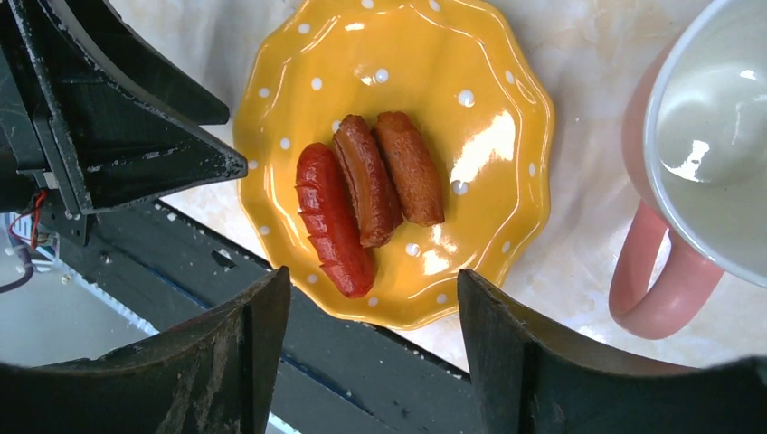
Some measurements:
Suppose the image were accidentally flipped horizontally. Would the mug then show up to the right or left of the curved sausage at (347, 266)? Answer in JSON.
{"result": "left"}

Starting above the mug, does the gripper need to move right in the image to reach the curved sausage? Answer in JSON.
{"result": "no"}

